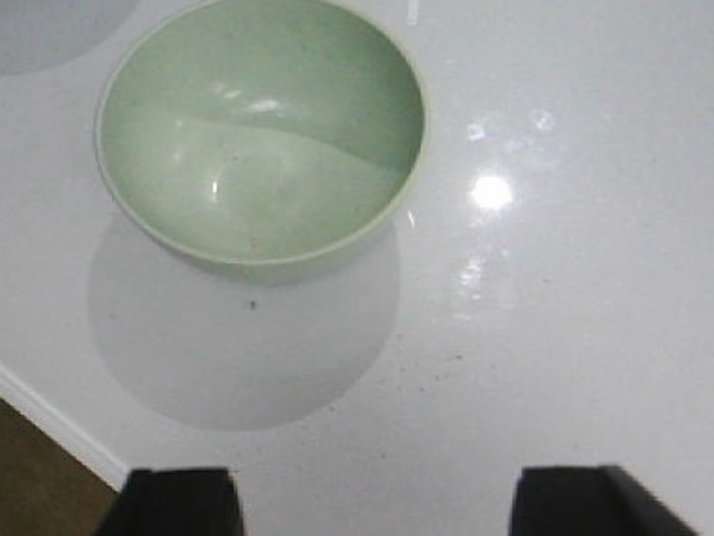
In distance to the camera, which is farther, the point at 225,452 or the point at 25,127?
the point at 25,127

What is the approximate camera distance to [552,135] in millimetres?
442

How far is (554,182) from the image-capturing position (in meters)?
0.429

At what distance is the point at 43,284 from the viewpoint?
406 millimetres

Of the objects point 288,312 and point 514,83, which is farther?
point 514,83

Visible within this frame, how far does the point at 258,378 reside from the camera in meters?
0.385

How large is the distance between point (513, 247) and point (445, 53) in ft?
0.373

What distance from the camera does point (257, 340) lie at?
1.291 ft

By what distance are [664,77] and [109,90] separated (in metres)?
0.265

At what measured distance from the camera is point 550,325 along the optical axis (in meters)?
0.396

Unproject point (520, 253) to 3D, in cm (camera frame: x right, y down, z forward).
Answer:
(7.3, -0.7, 41.2)

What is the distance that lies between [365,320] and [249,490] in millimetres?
87

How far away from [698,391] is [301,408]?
6.47 inches

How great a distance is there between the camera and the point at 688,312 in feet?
1.309

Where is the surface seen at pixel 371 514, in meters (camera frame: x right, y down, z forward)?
(0.006, 0.097, 0.360)

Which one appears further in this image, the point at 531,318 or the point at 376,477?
the point at 531,318

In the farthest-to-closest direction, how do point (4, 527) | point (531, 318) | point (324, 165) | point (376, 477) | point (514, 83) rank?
point (4, 527)
point (514, 83)
point (324, 165)
point (531, 318)
point (376, 477)

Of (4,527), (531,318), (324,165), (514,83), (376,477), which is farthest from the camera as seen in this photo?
(4,527)

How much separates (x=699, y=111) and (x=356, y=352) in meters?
0.208

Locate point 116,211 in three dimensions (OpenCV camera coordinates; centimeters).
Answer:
(-11.0, -2.6, 42.3)

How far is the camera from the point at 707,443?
14.66 inches

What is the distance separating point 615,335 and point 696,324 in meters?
0.035

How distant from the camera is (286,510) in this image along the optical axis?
36.0 centimetres
